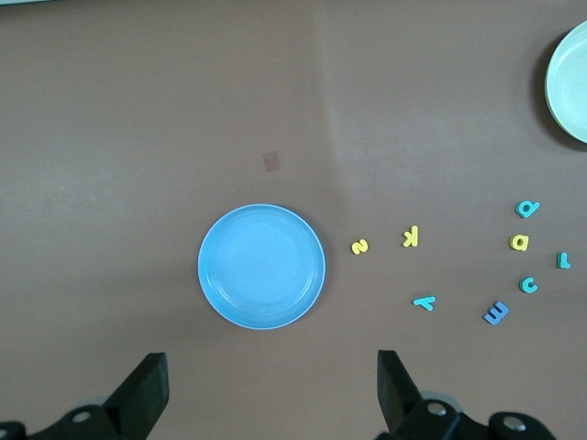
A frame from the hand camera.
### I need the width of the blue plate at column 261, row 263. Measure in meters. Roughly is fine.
0.20 meters

